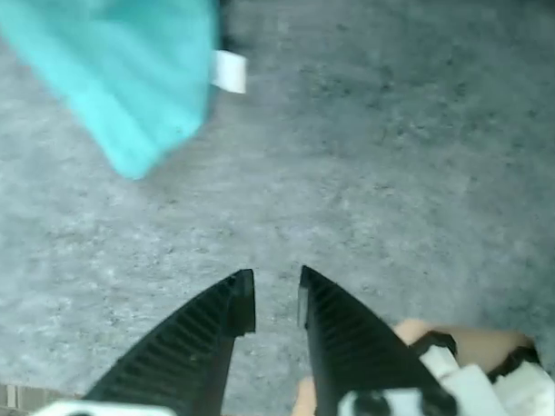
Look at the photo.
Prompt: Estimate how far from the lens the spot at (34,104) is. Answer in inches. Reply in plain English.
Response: The camera is separated from the spot at (34,104) by 6.7 inches.

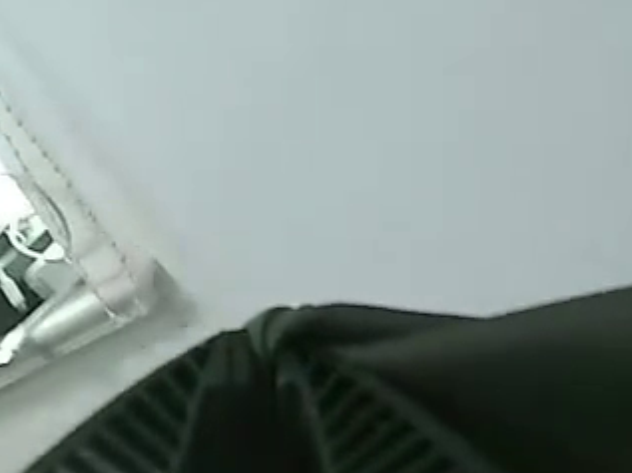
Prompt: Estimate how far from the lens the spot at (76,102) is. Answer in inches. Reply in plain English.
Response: The camera is separated from the spot at (76,102) by 25.7 inches.

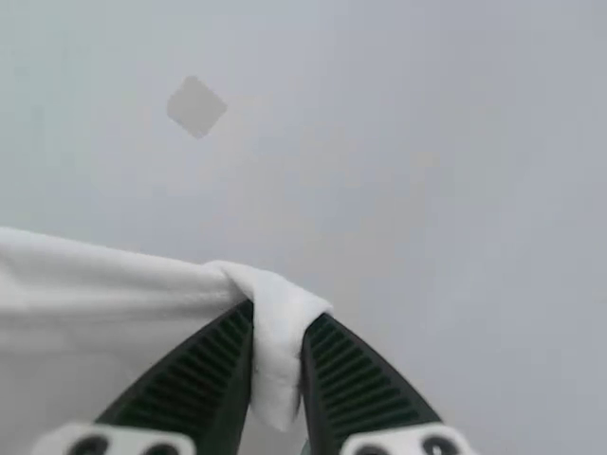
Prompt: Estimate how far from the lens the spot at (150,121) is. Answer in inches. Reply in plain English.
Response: The camera is separated from the spot at (150,121) by 19.1 inches.

